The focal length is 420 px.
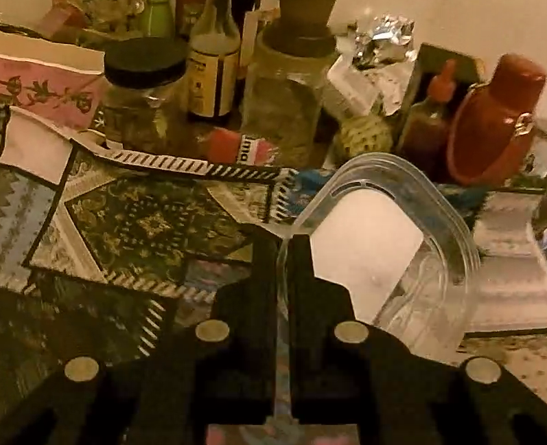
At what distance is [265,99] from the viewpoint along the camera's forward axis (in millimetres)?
483

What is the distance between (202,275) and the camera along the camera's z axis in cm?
41.4

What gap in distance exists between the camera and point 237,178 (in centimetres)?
48.1

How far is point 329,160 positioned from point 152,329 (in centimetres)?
32.1

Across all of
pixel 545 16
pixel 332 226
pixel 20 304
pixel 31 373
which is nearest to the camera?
pixel 332 226

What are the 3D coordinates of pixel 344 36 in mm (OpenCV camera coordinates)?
(124, -320, 672)

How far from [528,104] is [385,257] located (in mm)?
395

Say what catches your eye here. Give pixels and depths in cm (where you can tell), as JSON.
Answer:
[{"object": "clear plastic container", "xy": [407, 250]}, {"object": "patterned tablecloth", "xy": [9, 318], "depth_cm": 33.9}, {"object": "red flask", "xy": [496, 126], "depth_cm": 43.7}]

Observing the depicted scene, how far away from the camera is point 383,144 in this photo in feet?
1.729

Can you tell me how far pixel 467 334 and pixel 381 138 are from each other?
27.1 cm

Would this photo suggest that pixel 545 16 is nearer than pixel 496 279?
No

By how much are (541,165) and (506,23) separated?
1.079ft

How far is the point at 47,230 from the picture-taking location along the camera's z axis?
41.4cm

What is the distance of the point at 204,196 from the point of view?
48.5cm

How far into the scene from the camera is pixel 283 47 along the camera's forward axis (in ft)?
1.469

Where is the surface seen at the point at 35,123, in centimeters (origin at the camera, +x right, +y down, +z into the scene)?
(-27.8, -10.3, 42.3)

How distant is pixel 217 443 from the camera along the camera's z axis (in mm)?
303
